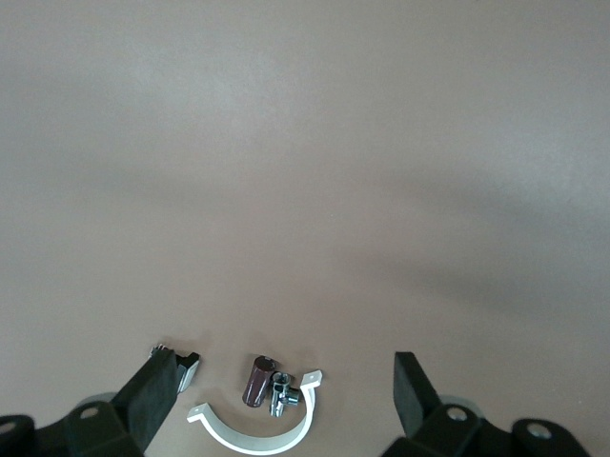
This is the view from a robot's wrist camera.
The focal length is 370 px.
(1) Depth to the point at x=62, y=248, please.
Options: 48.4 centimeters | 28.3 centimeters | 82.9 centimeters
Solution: 48.4 centimeters
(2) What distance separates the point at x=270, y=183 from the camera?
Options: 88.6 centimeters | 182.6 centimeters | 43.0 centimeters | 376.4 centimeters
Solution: 43.0 centimeters
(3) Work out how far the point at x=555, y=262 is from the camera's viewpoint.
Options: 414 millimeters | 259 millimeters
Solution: 414 millimeters
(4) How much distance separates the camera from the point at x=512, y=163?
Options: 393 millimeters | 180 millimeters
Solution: 393 millimeters
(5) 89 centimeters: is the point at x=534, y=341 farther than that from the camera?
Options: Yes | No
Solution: No
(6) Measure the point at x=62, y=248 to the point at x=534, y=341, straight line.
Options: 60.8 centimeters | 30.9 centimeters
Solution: 60.8 centimeters
